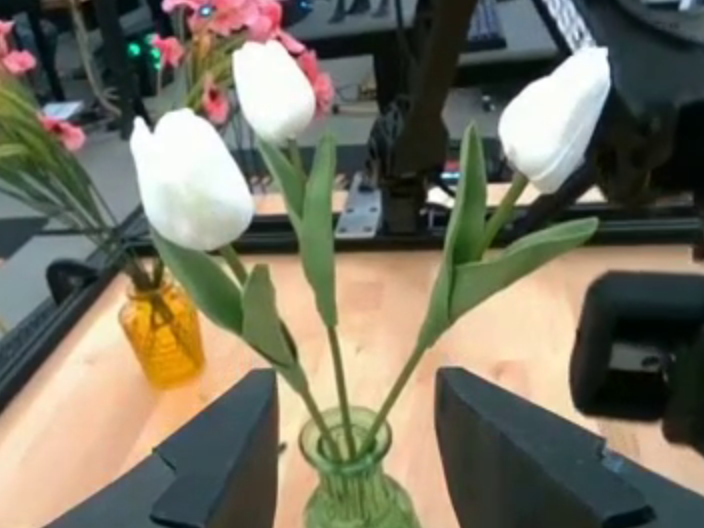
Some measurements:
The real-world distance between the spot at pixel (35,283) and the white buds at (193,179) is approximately 298 centimetres.
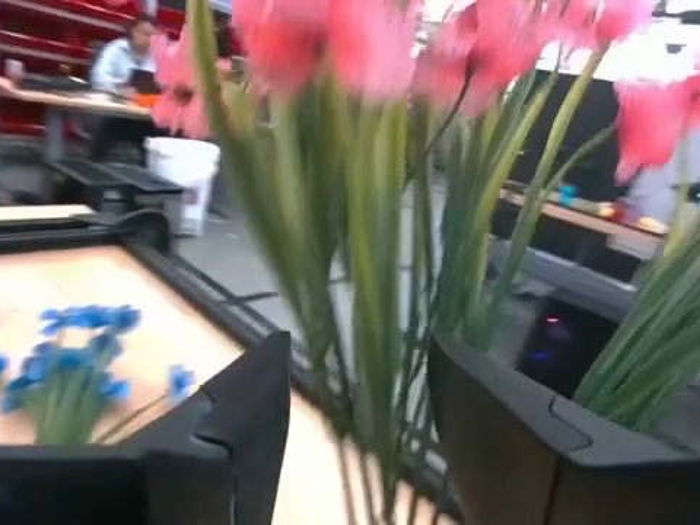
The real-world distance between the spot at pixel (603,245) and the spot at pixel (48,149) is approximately 339 centimetres.
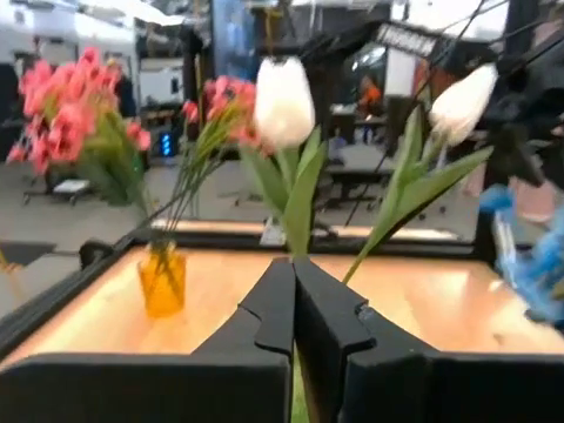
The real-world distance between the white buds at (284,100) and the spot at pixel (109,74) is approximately 31 centimetres.
